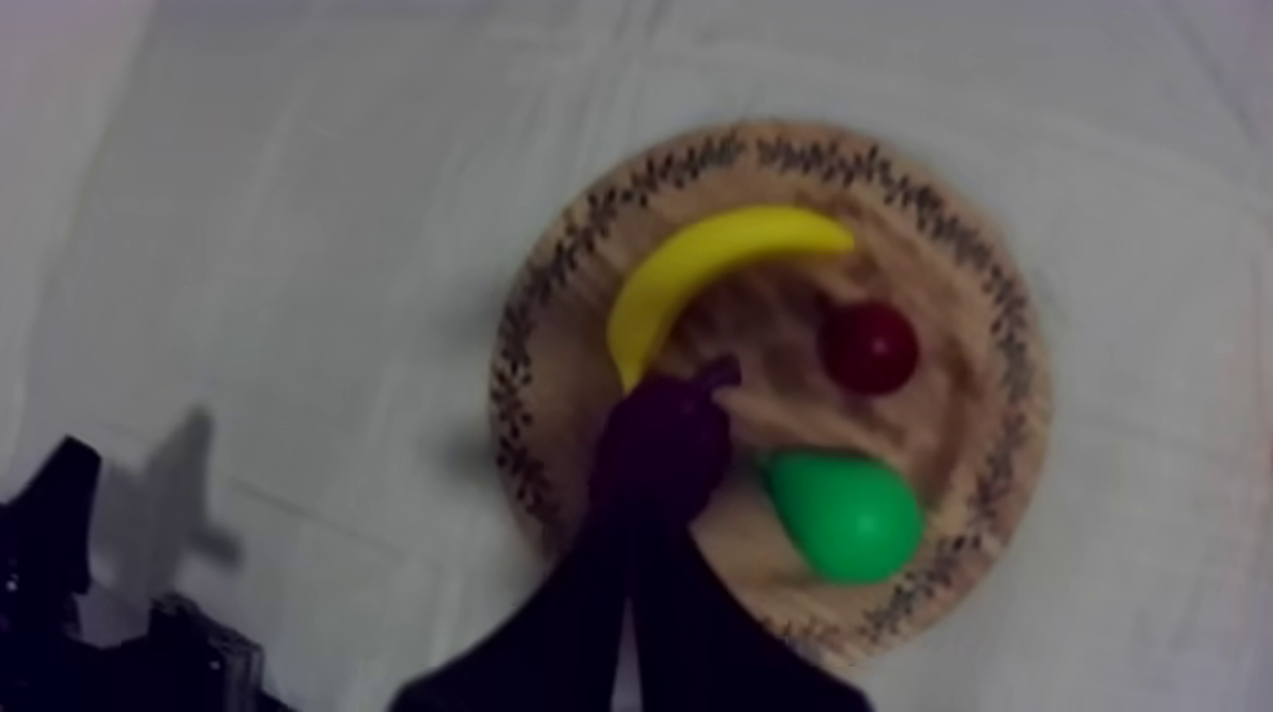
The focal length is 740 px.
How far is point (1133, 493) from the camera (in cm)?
34.6
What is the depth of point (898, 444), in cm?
37.1
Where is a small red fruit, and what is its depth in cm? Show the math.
Position in the image: (868, 341)
Edge pixels: (868, 302), (868, 394)
Apparent size = 394 - 302 = 92 px
Actual size ≈ 4.5 cm
Distance from the camera = focal length × actual size / apparent size = 740 × 4.5 / 92 = 36.2 cm
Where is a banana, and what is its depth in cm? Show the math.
Position in the image: (745, 235)
Edge pixels: (609, 340), (809, 210)
Apparent size = √((809 - 609)² + (340 - 210)²) = 239 px
Actual size ≈ 12.5 cm
Distance from the camera = focal length × actual size / apparent size = 740 × 12.5 / 239 = 38.7 cm
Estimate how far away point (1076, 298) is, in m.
0.363
